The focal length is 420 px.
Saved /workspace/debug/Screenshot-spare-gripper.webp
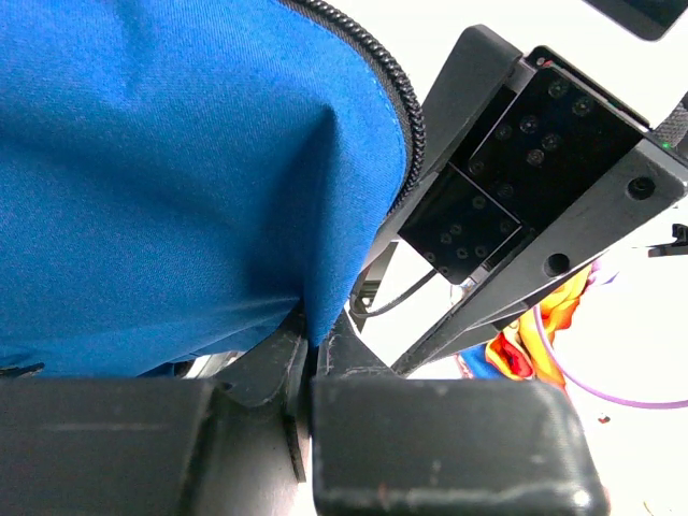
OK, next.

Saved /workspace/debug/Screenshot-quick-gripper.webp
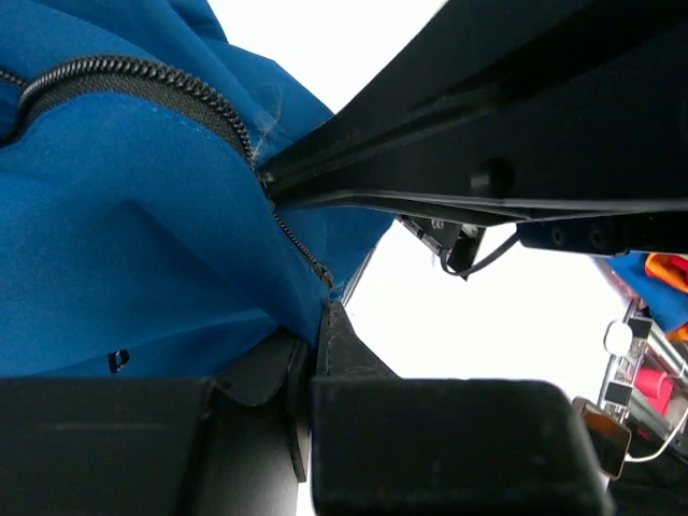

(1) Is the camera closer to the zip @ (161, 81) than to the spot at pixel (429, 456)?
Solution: no
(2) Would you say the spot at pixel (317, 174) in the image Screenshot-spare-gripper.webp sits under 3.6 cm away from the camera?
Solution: no
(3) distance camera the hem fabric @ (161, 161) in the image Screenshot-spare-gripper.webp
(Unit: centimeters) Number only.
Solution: 8.6
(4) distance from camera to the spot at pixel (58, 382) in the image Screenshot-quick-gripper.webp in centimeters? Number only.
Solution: 3.5
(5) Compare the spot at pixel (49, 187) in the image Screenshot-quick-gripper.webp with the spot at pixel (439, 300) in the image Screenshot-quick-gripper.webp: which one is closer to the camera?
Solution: spot at pixel (49, 187) in the image Screenshot-quick-gripper.webp
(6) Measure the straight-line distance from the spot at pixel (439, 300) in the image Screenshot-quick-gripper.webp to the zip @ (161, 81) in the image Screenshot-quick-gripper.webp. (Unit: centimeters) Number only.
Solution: 35.6
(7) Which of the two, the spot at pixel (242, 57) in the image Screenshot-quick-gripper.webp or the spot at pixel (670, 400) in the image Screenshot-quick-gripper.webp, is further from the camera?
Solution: spot at pixel (670, 400) in the image Screenshot-quick-gripper.webp
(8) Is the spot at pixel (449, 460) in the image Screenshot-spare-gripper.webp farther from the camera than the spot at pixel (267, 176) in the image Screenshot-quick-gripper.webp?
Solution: no
